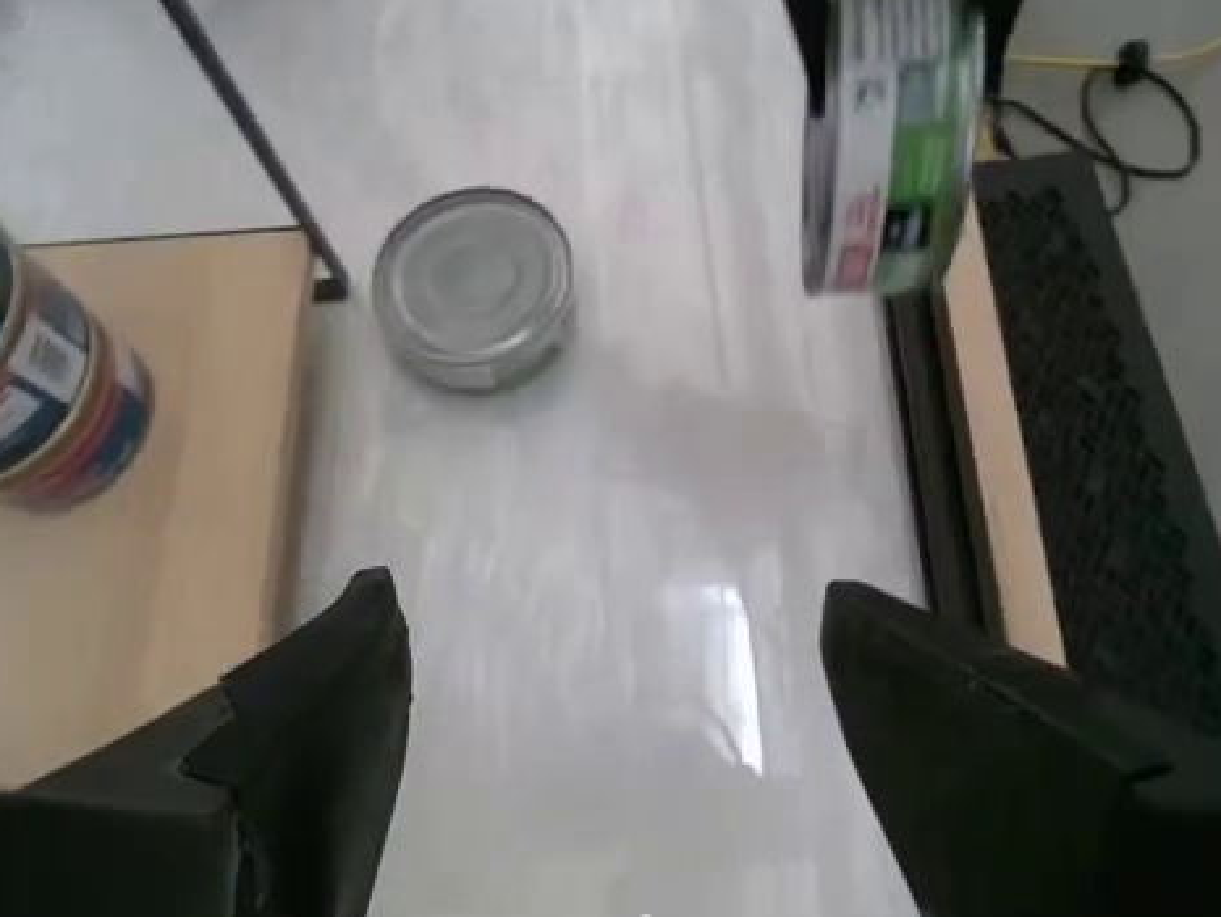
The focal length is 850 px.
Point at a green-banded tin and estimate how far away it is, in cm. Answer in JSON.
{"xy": [889, 137], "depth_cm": 19.4}
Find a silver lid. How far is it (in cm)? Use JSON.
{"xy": [475, 255], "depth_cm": 36.0}
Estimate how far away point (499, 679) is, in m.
0.331
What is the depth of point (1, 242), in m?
0.265
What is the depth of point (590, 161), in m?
0.409
